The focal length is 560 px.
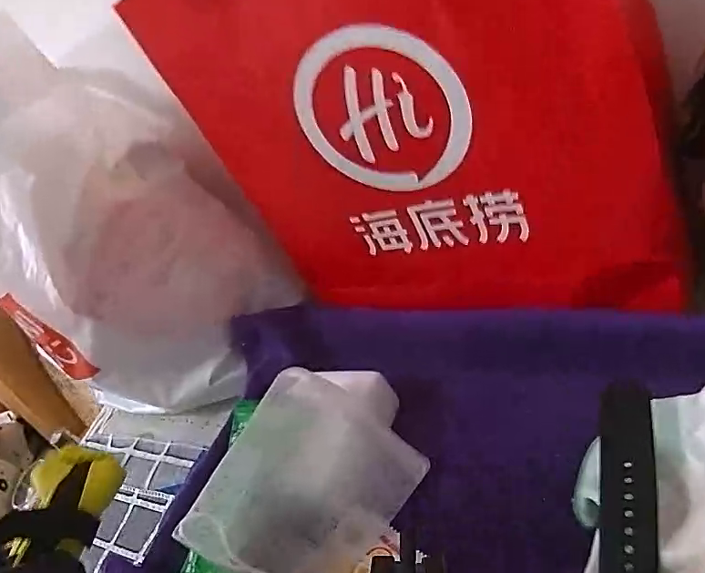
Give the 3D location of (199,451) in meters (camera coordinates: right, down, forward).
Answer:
(-0.110, 0.111, 0.373)

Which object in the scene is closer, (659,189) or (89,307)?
(659,189)

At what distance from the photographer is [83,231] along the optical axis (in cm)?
31.3

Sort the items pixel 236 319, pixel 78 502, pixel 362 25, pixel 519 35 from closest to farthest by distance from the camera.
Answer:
pixel 78 502 → pixel 519 35 → pixel 362 25 → pixel 236 319

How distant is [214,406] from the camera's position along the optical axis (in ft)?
1.332

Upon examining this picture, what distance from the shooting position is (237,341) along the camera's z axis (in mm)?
363

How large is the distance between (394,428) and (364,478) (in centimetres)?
4.6

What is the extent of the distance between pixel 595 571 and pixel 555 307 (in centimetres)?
14.6

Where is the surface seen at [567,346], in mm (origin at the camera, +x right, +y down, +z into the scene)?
(106, 27, 263)

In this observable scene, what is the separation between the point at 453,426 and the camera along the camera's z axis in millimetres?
281

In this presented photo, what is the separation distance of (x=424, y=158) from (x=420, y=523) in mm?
170

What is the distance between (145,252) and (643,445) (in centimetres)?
29.5

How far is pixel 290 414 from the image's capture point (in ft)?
0.888

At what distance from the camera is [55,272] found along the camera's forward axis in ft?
0.996

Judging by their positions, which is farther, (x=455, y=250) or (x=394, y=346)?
(x=394, y=346)

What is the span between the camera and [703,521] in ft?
0.439

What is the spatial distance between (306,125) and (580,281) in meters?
0.152

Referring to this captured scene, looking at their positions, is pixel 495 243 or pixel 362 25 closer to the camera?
pixel 362 25

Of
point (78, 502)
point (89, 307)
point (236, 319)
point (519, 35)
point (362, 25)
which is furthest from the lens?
point (236, 319)

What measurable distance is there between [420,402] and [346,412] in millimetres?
48

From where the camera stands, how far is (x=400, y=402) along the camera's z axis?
0.310 m

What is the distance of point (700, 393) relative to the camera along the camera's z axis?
17.5cm

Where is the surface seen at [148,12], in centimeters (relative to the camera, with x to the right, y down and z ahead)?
(-10.5, -14.8, 25.5)
